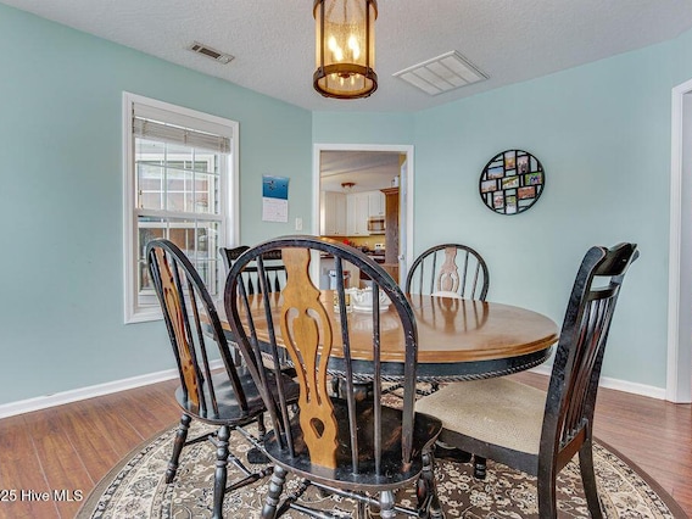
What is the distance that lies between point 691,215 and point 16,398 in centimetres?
434

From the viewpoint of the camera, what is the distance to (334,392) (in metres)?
2.09

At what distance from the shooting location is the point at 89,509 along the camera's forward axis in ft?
4.87

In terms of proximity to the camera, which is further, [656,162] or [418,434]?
[656,162]

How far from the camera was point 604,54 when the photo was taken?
8.91ft

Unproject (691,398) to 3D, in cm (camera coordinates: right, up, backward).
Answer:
(228, -92, -248)

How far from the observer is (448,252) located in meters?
2.54

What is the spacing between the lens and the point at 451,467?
175 centimetres

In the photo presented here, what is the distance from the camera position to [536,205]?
3145 mm

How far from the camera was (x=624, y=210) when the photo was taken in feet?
8.91

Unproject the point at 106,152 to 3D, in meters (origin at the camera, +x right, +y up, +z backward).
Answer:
(-1.62, 0.72, -2.69)

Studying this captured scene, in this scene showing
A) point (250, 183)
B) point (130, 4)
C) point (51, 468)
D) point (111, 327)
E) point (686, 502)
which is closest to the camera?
point (686, 502)

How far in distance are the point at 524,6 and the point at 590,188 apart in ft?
4.63

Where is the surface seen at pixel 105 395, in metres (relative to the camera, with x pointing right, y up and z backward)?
(-1.61, -0.91, -2.67)

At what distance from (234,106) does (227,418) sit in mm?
2843

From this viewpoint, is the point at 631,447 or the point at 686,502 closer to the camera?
the point at 686,502

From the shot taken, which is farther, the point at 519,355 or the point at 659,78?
the point at 659,78

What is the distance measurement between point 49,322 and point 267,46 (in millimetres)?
2286

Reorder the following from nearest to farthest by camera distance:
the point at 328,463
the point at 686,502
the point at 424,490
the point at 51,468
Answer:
the point at 328,463
the point at 424,490
the point at 686,502
the point at 51,468

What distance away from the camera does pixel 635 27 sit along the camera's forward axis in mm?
2375

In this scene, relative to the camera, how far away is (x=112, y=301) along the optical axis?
2741 mm

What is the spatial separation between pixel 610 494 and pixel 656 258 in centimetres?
176

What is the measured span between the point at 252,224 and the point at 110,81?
57.5 inches
